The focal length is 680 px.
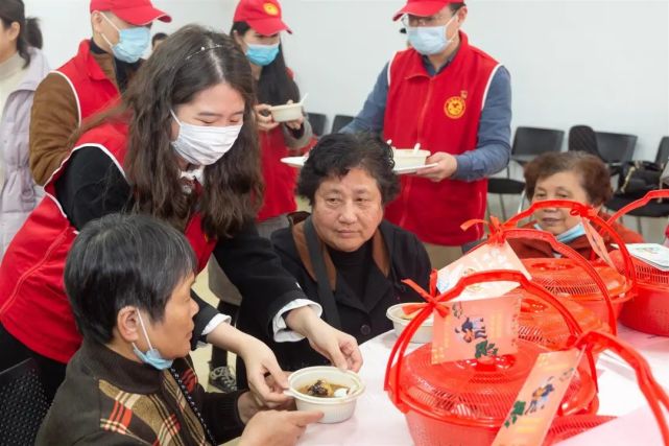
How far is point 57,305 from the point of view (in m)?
1.51

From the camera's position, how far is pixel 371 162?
2.03m

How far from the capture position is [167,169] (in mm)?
1470

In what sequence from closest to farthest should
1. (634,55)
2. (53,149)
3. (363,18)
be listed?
(53,149) → (634,55) → (363,18)

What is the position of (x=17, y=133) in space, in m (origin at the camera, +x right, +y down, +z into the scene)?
(-1.28, -0.36, 2.73)

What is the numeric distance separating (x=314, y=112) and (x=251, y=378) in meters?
6.55

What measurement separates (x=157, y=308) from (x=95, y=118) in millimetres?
531

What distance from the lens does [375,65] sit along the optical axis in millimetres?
7039

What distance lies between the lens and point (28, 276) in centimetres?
153

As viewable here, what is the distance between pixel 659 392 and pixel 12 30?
2.77 m

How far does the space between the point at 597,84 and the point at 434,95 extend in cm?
351

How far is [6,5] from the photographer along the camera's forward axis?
8.79ft

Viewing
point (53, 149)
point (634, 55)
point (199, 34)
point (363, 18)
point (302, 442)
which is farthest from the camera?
point (363, 18)

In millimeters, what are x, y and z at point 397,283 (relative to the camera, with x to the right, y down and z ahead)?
(190, 184, 2055)

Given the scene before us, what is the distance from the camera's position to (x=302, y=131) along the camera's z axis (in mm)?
2783

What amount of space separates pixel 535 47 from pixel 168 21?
13.5ft

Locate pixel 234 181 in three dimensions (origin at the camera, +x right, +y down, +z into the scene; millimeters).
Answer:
(-245, -102, 1654)

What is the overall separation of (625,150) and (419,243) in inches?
153

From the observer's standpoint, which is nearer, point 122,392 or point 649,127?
point 122,392

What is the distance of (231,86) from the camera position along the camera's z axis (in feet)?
4.73

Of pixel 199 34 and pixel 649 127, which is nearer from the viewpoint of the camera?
pixel 199 34

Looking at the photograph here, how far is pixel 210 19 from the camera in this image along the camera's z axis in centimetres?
736
